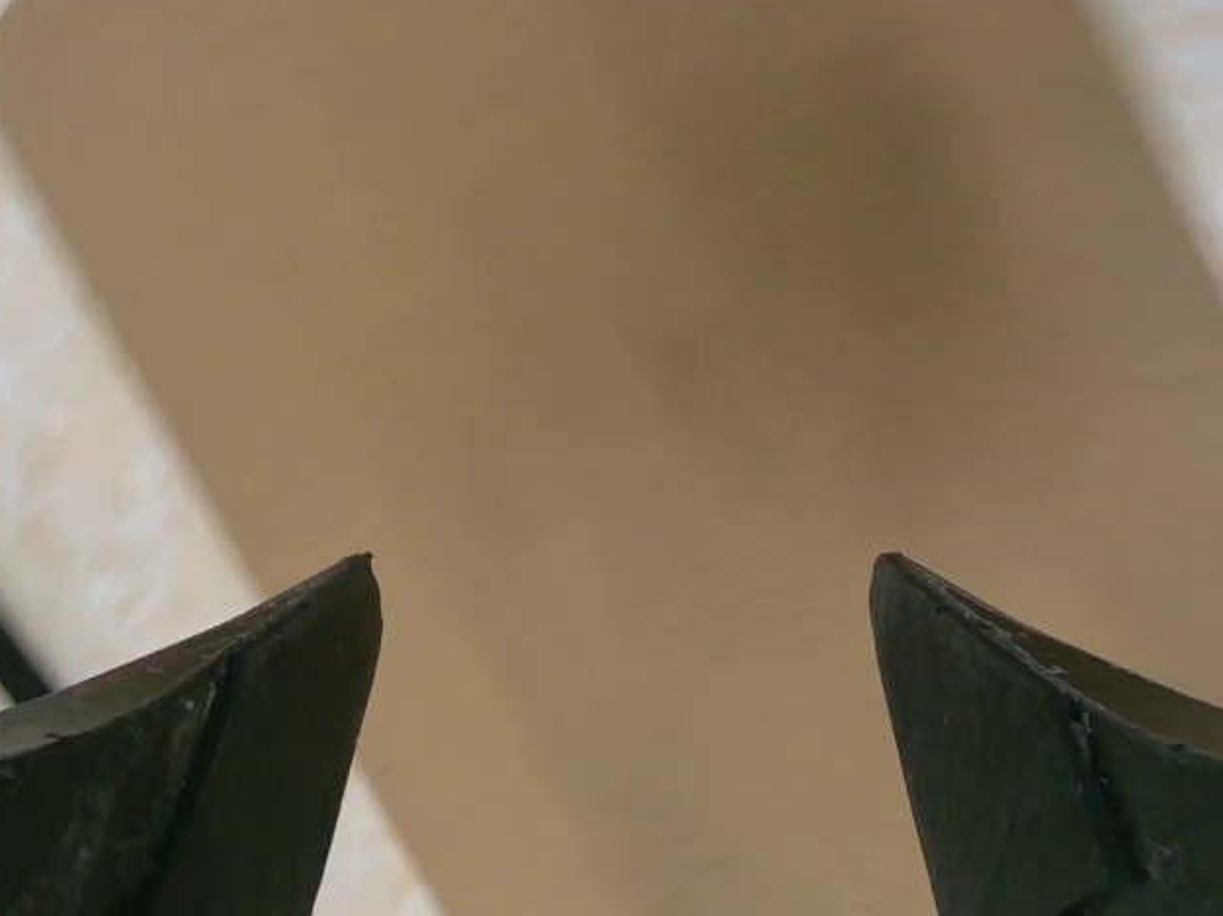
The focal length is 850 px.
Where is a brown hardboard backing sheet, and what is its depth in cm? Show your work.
Position in the image: (649, 291)
Edges: (362, 548), (1149, 160)
Span in pixels = √((1149 − 362)² + (548 − 160)²) = 877 px
Physical span ≈ 24.4 cm
Depth = focal length × physical span ÷ span in pixels = 850 × 24.4 ÷ 877 = 23.6 cm
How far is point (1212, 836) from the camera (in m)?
0.061
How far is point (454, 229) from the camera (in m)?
0.237
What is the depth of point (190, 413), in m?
0.293
